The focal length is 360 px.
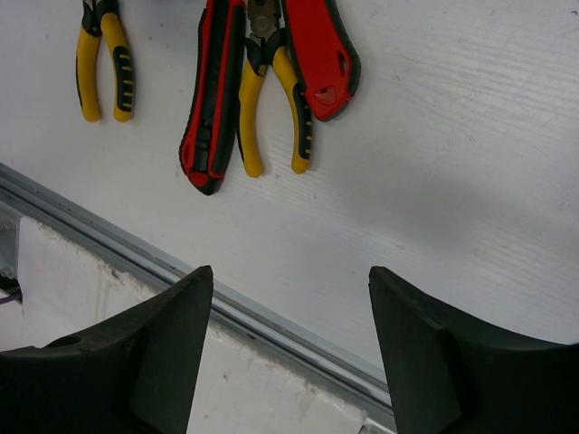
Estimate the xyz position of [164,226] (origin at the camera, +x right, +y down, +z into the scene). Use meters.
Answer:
(-0.117, 0.006, 0.321)

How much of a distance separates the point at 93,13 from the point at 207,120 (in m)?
0.137

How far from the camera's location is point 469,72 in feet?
0.674

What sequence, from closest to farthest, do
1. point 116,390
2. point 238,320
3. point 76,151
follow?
point 116,390
point 238,320
point 76,151

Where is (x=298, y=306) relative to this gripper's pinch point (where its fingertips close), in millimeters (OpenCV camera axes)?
(6, 47, 136)

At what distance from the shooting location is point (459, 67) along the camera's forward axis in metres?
0.207

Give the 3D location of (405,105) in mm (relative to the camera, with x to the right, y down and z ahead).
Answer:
(70, -72, 222)

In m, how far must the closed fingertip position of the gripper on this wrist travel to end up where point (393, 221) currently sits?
0.118

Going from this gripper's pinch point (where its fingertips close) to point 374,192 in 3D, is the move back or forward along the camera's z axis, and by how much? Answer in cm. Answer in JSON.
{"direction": "forward", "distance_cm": 9.3}

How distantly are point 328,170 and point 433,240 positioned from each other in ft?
0.277

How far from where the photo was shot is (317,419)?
29.2 centimetres

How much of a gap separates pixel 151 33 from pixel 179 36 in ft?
0.092

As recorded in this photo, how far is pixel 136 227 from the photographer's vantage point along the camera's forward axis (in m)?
0.335

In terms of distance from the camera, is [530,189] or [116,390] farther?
[530,189]

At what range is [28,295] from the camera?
1.370 feet

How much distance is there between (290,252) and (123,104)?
0.606 ft

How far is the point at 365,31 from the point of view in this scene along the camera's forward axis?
0.729 ft

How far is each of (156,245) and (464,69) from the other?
0.282m

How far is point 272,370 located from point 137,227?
17.9 cm

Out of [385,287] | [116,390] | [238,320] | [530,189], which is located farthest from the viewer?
[238,320]

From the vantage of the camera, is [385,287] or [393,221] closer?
[385,287]

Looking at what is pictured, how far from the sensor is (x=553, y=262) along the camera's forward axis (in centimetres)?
21.0

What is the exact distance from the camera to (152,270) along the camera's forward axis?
0.338 meters

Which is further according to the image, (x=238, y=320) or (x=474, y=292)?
(x=238, y=320)

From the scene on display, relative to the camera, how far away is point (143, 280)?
0.341 meters

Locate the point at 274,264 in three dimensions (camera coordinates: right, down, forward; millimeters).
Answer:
(-15, 36, 285)

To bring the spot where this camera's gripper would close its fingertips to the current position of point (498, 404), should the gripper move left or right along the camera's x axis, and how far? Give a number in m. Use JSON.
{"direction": "right", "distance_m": 0.036}
